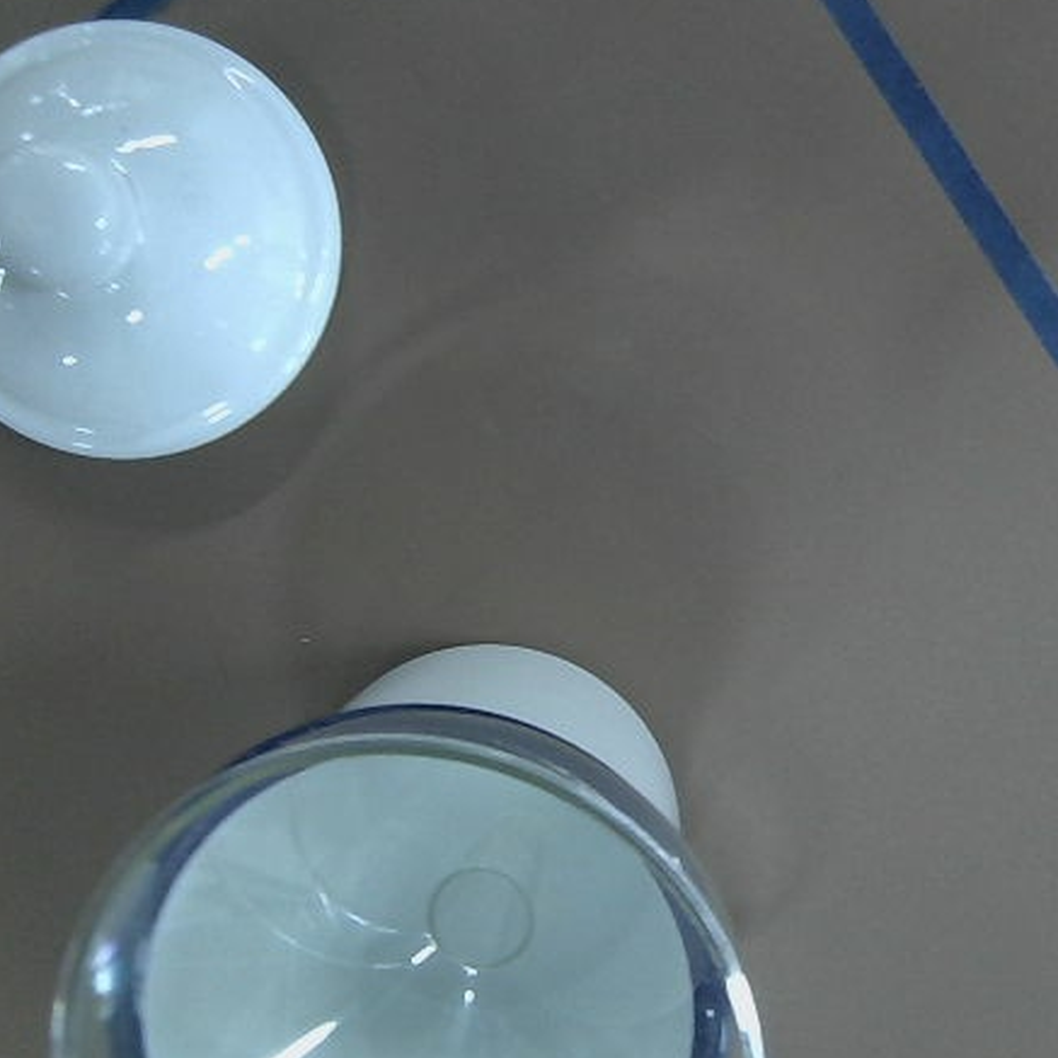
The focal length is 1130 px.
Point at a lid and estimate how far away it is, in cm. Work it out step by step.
Position in the image: (119, 214)
Endpoints: (122, 23), (122, 456)
Apparent span = 456 - 23 = 433 px
Actual span ≈ 10.2 cm
Depth = focal length * actual span / apparent span = 1130 * 10.2 / 433 = 26.6 cm
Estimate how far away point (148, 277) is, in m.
0.257
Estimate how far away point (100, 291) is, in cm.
25.5
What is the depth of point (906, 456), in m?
0.286
